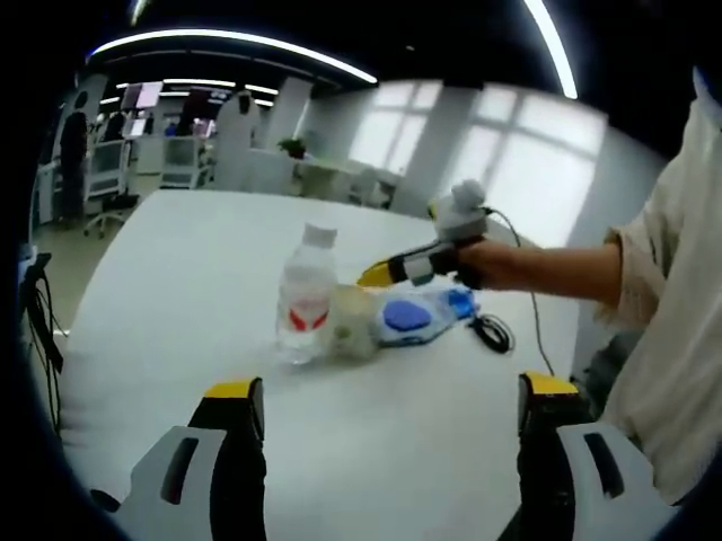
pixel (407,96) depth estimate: 3.08 metres
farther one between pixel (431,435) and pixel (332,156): pixel (332,156)
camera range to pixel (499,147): 2.26 metres
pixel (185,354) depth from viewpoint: 0.21 metres
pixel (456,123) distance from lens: 2.60 metres
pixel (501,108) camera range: 2.13 metres
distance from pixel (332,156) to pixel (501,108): 3.53 metres
